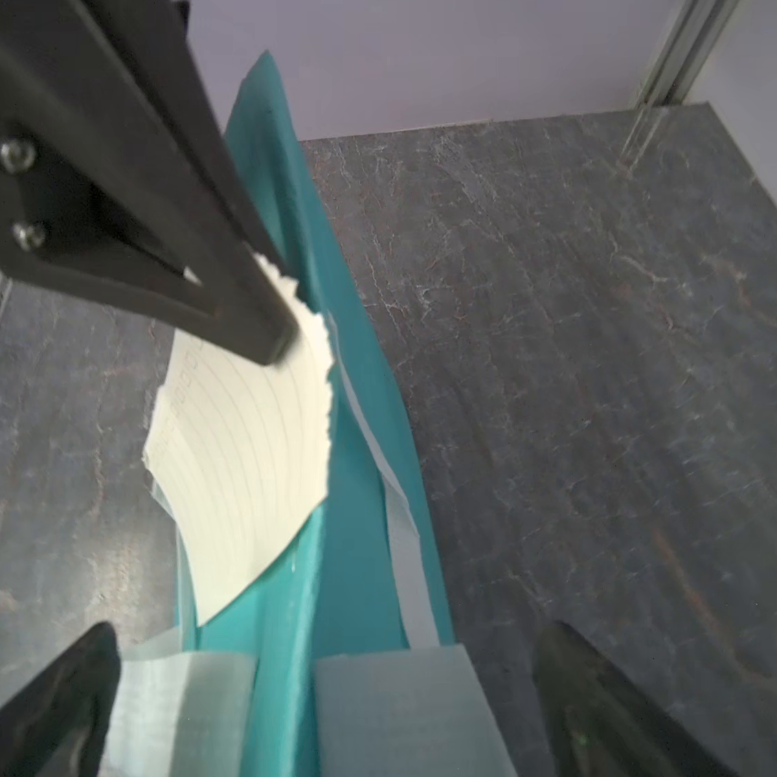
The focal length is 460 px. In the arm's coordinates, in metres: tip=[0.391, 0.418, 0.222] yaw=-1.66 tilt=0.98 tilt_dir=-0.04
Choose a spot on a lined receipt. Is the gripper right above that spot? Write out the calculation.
Lined receipt: at (235, 451)
Going straight down, the gripper lands at: (327, 654)
Gap right in the image ≈ -0.027 m
Gap up in the image ≈ 0.048 m
Image right, in the arm's axes = (cos(yaw), sin(yaw)) = (cos(-1.66), sin(-1.66)) = (-0.089, -0.996)
Image up, in the arm's axes = (-sin(yaw), cos(yaw)) = (0.996, -0.089)
Move = gap right * image right + gap up * image up = -0.027 * (-0.089, -0.996) + 0.048 * (0.996, -0.089) = (0.050, 0.023) m
New position = tip + move = (0.391, 0.418) + (0.050, 0.023) = (0.441, 0.441) m
Length of the move = sqrt(0.050^2 + 0.023^2) = 0.055 m
Lined up (within 0.02 m)? 0.055 >= 0.02, so no
